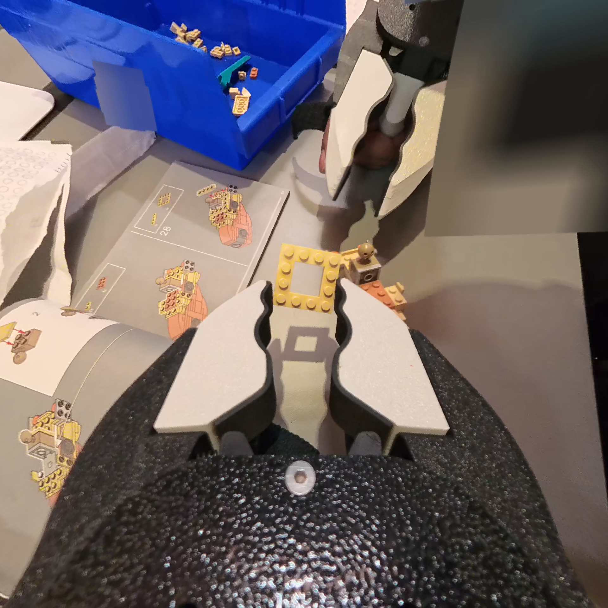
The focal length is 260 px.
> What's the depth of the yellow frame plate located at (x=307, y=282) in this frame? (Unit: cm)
~21.9 cm
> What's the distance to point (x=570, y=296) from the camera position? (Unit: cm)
~21.9 cm
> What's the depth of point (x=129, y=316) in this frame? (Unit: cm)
~20.0 cm
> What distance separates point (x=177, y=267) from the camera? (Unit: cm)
~21.9 cm
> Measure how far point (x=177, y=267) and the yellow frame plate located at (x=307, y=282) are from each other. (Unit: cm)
~11.3 cm
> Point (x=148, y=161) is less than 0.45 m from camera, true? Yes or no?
Yes
